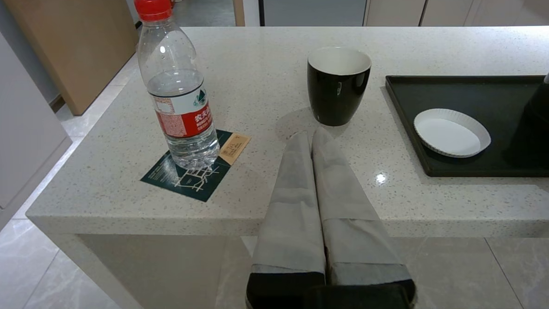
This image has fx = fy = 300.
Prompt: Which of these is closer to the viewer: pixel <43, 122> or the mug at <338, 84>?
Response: the mug at <338, 84>

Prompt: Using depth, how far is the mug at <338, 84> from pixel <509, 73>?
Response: 42.5 centimeters

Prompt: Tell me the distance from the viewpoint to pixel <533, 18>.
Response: 144.9 centimeters

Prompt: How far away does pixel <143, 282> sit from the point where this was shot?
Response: 54.4 centimeters

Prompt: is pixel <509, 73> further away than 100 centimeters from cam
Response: no

